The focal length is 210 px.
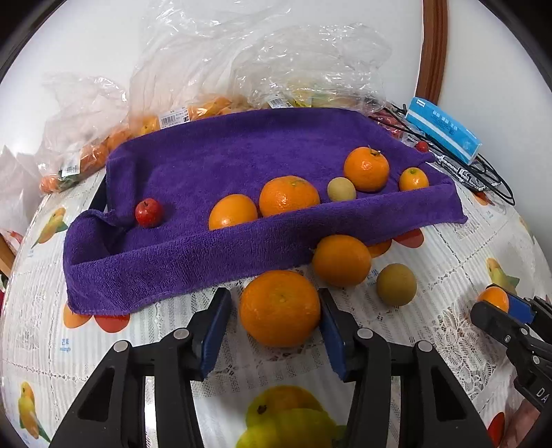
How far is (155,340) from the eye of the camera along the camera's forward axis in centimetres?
10.5

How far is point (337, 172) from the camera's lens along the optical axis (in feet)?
0.67

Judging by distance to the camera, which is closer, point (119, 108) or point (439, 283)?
point (439, 283)

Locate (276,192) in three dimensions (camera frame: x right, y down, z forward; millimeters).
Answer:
(3, -31, 135)

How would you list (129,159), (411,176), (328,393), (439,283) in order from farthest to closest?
1. (129,159)
2. (411,176)
3. (439,283)
4. (328,393)

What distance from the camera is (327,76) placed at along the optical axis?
23.0 cm

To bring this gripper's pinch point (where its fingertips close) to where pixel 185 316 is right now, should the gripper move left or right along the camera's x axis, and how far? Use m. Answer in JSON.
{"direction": "left", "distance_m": 0.053}

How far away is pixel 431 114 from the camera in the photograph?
252 mm

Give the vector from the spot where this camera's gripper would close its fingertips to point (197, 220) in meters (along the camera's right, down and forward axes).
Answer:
(-0.059, -0.050, 0.031)

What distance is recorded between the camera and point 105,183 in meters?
0.16

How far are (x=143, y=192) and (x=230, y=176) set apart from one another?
94mm

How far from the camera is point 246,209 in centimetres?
13.0

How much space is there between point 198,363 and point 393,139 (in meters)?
0.28

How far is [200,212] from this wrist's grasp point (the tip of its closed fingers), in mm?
89

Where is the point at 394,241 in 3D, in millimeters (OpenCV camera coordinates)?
(100, 2, 154)

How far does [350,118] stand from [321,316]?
28.1 centimetres

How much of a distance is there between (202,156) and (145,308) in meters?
0.18

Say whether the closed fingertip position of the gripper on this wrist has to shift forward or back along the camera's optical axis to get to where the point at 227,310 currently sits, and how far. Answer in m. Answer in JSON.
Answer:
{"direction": "back", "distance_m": 0.023}

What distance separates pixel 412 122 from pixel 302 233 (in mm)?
379

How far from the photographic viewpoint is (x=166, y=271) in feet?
0.36

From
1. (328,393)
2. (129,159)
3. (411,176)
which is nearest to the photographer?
(328,393)

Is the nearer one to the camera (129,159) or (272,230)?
(272,230)

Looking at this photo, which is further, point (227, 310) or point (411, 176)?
point (411, 176)

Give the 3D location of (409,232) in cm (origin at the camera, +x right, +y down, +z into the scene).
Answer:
(12.1, -0.6, 15.9)

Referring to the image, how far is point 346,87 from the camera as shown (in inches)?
9.33

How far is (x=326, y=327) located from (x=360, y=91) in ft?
1.03

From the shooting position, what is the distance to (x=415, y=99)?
26.3 cm
